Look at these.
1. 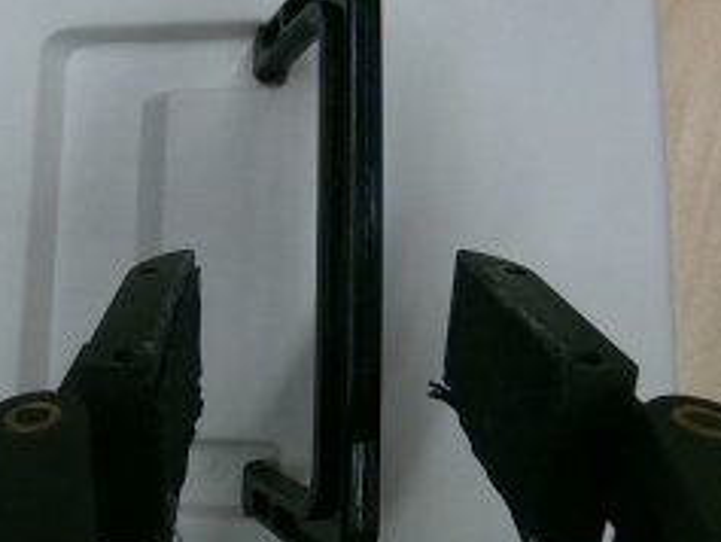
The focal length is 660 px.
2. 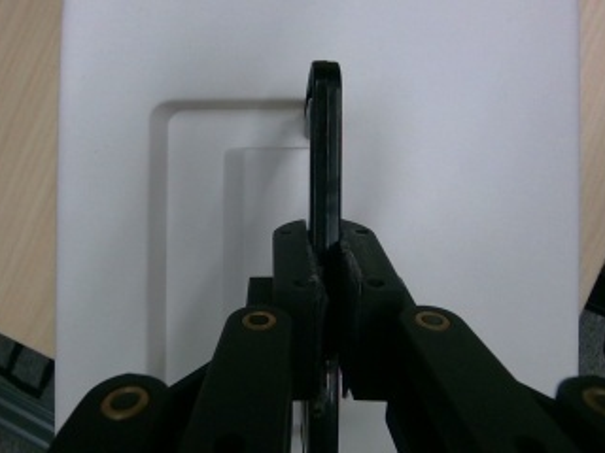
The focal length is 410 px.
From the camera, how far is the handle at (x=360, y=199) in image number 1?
Approximately 94 mm.
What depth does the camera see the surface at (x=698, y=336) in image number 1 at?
Approximately 180 mm.
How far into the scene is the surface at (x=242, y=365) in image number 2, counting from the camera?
Approximately 60 mm.
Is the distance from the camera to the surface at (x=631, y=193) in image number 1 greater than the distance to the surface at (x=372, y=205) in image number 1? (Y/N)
Y.
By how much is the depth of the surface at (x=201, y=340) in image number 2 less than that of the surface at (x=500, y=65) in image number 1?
24 mm.
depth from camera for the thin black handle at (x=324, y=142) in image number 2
Approximately 91 mm.
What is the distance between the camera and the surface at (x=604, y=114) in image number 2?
Approximately 222 mm.
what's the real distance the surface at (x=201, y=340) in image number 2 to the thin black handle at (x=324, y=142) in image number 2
Approximately 82 mm.
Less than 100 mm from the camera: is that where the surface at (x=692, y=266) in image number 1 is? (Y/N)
N.
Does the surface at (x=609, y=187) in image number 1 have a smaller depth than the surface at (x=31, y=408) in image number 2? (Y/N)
Y.
